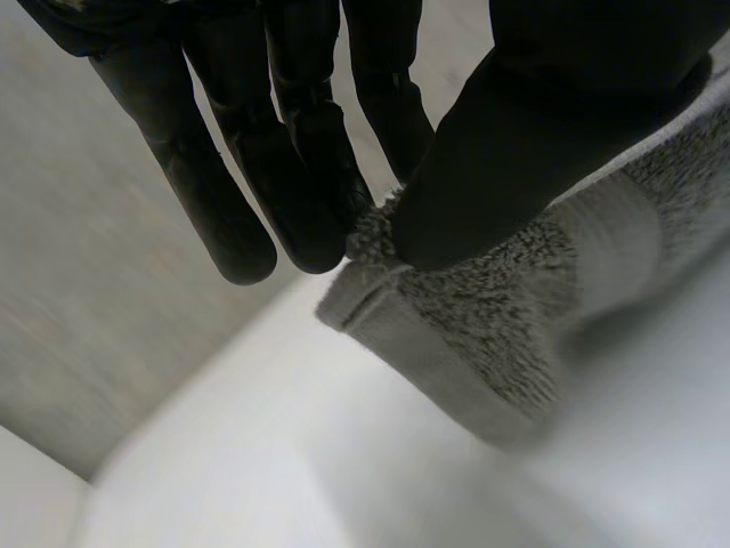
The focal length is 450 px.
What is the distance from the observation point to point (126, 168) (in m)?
0.55

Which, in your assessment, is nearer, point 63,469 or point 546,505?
point 546,505

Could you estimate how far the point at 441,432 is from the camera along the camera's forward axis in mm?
263

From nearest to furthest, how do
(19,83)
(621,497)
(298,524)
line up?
1. (621,497)
2. (298,524)
3. (19,83)

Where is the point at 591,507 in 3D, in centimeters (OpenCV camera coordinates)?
(9.1, 9.3, 17.9)

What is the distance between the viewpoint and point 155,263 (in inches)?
22.83

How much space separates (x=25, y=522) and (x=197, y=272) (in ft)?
1.04

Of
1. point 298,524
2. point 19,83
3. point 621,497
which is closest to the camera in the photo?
point 621,497

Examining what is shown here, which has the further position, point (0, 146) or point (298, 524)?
point (0, 146)

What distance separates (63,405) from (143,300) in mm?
162

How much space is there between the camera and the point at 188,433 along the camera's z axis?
0.49 metres

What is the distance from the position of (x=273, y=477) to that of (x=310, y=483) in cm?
4.5

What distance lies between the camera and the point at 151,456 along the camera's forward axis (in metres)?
0.51

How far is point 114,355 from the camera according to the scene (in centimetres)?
57.6

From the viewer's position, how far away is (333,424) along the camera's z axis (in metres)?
0.34

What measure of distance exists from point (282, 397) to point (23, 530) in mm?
282

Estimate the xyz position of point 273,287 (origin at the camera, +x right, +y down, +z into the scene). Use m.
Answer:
(-0.134, 0.013, 0.648)

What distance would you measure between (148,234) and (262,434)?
0.33 m

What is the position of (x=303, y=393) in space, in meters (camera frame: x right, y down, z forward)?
(-0.056, 0.104, 0.402)

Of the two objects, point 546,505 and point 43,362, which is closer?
point 546,505

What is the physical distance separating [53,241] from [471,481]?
54.6cm

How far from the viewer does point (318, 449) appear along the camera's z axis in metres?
0.33

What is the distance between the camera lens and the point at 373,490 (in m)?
0.26
